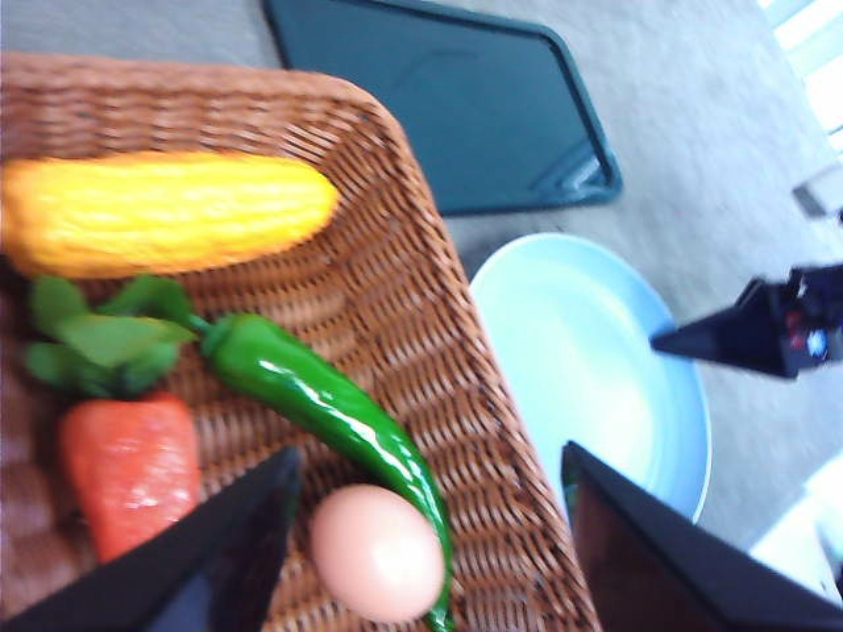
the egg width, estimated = 59 millimetres.
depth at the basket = 278 millimetres.
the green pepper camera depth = 243 millimetres.
